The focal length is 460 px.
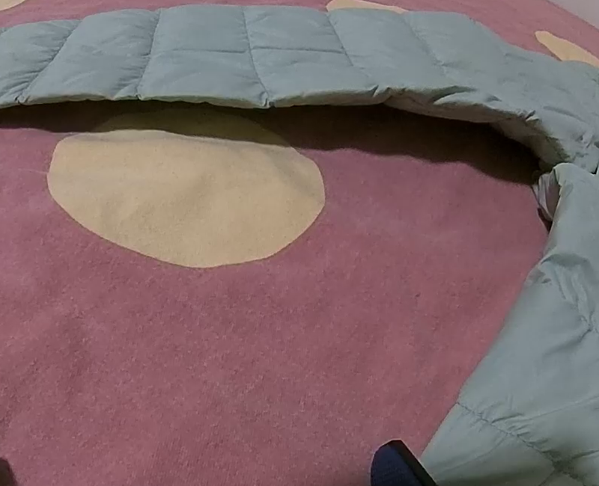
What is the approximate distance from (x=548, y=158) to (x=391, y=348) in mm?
133

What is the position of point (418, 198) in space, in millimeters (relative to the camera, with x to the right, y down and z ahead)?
(47, -18, 177)

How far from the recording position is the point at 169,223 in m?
0.146

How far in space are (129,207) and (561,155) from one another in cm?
18.4

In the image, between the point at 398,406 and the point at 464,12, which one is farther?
the point at 464,12

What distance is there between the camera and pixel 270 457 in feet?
0.324

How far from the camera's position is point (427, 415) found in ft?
0.373

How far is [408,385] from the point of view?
0.391ft

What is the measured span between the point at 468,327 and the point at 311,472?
0.068m

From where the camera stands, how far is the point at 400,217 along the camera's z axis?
0.545ft

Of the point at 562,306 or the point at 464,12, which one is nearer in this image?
the point at 562,306

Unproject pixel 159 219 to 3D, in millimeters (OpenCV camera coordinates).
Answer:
(-45, -8, 147)

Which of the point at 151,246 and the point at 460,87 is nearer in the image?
the point at 151,246

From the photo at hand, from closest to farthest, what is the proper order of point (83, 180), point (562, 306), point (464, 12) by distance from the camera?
1. point (562, 306)
2. point (83, 180)
3. point (464, 12)

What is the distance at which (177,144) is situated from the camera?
17.7 centimetres

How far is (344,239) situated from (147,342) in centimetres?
7.2

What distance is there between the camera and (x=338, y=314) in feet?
0.431

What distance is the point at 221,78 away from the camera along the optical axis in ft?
0.647

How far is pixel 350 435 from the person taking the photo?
106 mm

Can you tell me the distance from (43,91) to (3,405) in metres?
0.143

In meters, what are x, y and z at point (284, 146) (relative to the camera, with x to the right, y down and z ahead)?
(-0.005, -0.039, 0.186)

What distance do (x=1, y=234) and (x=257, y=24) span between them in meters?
0.197

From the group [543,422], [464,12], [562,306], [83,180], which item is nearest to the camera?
[543,422]
